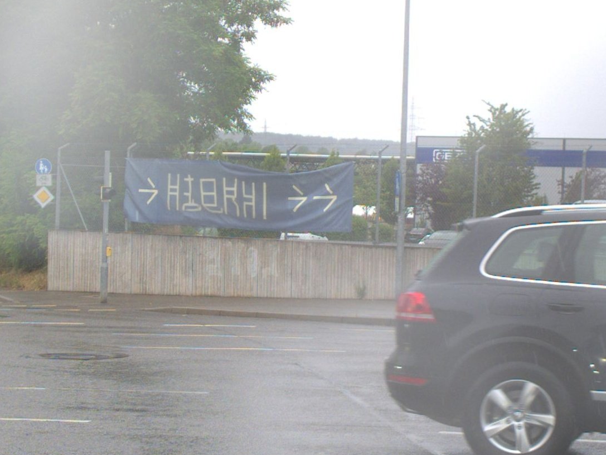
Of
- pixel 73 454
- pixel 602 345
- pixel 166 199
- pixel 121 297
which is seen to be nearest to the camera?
pixel 602 345

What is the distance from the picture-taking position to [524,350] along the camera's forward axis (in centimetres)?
1217

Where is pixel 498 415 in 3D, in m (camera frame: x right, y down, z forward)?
(1.25, 1.19, 12.24)

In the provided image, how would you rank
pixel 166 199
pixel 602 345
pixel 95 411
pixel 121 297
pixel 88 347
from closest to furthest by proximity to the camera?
pixel 602 345 → pixel 95 411 → pixel 88 347 → pixel 121 297 → pixel 166 199

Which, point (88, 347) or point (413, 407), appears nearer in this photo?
point (413, 407)

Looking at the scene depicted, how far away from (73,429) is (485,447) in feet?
12.7

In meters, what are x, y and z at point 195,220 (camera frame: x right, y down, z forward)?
(-2.49, -0.15, 44.11)

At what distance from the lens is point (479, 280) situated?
41.0ft

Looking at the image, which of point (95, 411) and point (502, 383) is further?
point (95, 411)

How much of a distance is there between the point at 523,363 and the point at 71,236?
3507cm

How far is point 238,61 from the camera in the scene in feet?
168

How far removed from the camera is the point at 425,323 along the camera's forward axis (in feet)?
40.5

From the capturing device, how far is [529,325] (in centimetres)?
1215

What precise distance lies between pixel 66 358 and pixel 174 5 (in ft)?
83.2

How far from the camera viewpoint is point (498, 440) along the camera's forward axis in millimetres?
12178

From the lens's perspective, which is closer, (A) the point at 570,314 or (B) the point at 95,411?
(A) the point at 570,314

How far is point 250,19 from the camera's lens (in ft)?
167

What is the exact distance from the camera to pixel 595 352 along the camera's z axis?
1209cm

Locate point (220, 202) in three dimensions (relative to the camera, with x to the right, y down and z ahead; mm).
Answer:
(-1883, -560, 43562)

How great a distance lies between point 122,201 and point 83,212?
26.3 feet

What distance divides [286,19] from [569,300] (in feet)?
128

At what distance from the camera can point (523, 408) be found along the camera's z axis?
12155 millimetres

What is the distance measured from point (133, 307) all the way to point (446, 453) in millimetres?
26777
